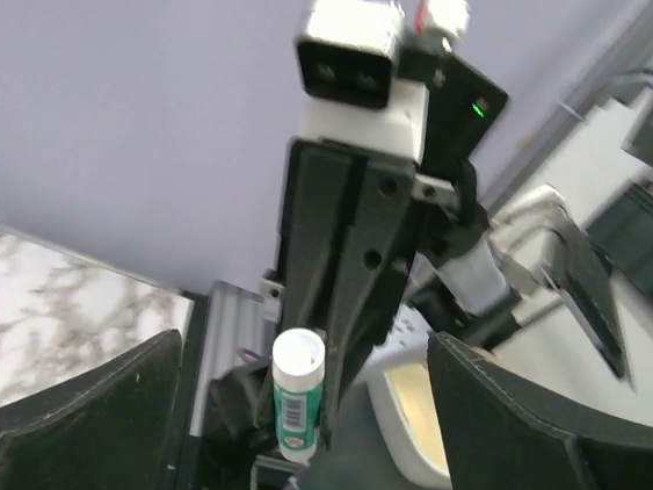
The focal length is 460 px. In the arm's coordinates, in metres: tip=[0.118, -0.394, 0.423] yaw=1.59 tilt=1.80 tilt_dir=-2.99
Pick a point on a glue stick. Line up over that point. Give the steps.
Glue stick: at (298, 353)
Going straight down, the gripper lands at: (283, 369)
Error right in the image ~ 0.004 m
Error up in the image ~ 0.007 m
Image right, in the arm's axes = (cos(yaw), sin(yaw)) = (cos(1.59), sin(1.59)) = (-0.019, 1.000)
Image up, in the arm's axes = (-sin(yaw), cos(yaw)) = (-1.000, -0.019)
Move = error right * image right + error up * image up = 0.004 * (-0.019, 1.000) + 0.007 * (-1.000, -0.019) = (-0.007, 0.004) m
New position = tip + move = (0.118, -0.394) + (-0.007, 0.004) = (0.111, -0.390) m
Distance to move = sqrt((-0.007)**2 + 0.004**2) = 0.008 m
Already lined up (within 0.02 m)? 0.008 < 0.02, so yes
